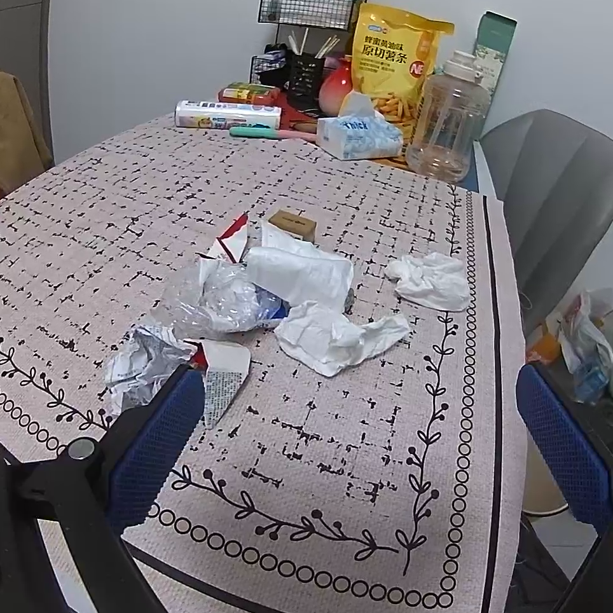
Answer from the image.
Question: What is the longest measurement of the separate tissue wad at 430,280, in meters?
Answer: Around 0.075 meters.

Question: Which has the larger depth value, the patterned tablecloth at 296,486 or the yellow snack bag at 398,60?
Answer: The yellow snack bag.

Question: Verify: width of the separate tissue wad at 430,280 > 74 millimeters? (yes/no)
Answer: No.

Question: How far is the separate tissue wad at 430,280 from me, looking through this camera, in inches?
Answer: Around 14.8 inches.

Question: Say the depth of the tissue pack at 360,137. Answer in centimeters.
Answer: Around 64.3 centimeters.

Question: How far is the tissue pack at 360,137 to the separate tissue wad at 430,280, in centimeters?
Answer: Around 35.6 centimeters.

